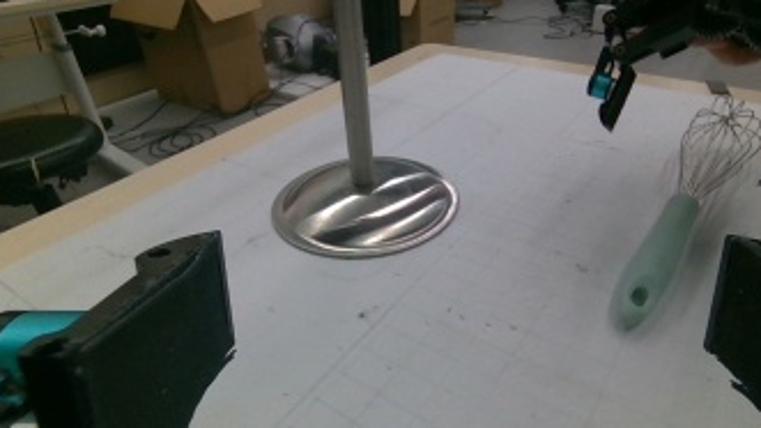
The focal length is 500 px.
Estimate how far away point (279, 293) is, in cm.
31.7
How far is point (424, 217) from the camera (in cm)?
37.6
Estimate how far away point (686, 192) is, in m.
0.40
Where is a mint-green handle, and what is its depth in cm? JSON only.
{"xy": [649, 270], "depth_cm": 29.1}
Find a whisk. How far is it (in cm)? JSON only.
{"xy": [720, 139], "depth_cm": 48.2}
